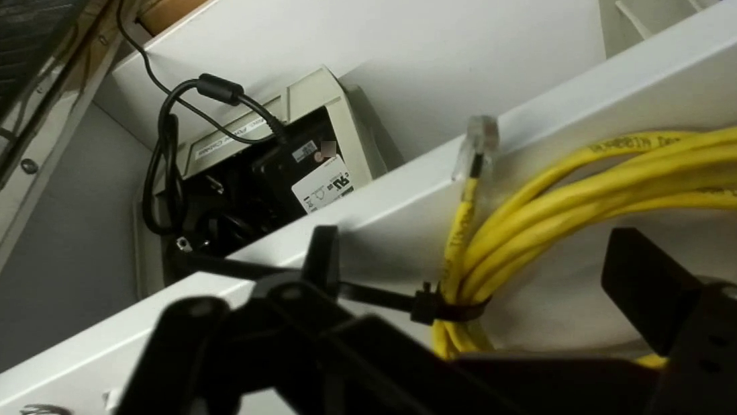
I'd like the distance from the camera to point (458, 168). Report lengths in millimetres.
152
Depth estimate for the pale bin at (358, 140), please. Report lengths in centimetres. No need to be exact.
38
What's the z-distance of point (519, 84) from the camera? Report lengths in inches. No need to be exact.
21
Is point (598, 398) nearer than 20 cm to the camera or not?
Yep
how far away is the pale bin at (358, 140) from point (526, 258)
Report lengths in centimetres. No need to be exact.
24
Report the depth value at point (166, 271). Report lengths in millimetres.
414
